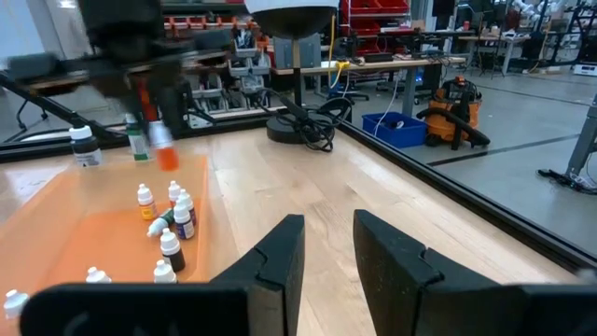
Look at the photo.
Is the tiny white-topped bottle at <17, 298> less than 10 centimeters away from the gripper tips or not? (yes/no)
no

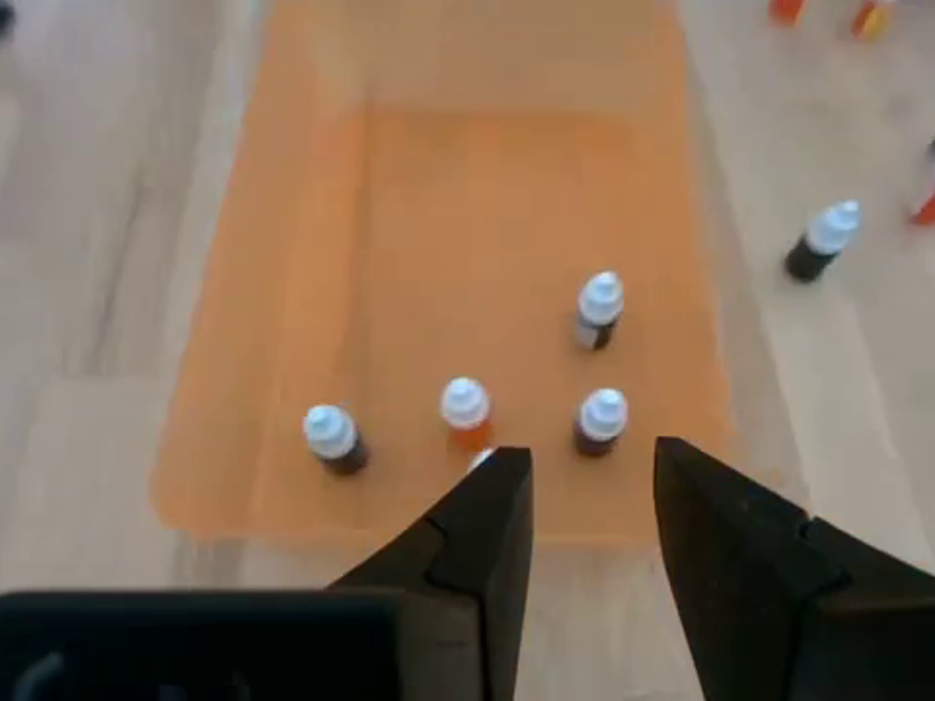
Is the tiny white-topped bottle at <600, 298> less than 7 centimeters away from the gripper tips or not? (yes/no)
no

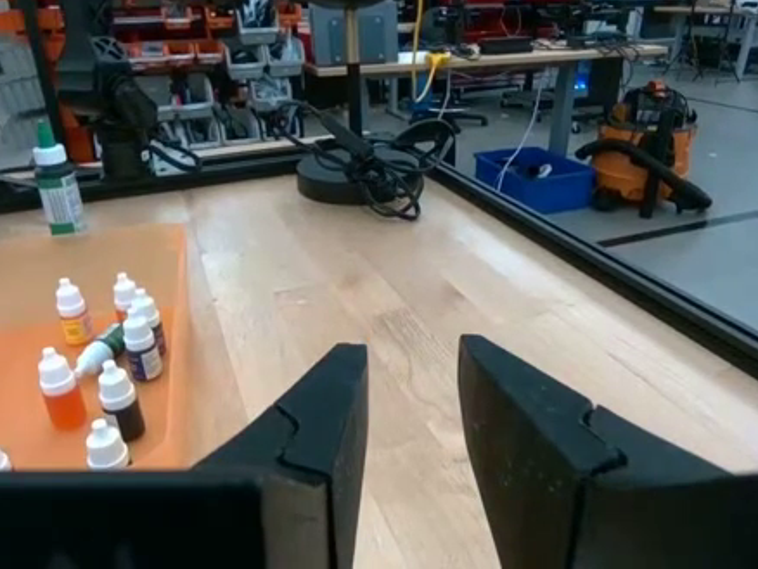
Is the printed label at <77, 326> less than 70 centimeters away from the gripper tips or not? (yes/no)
yes

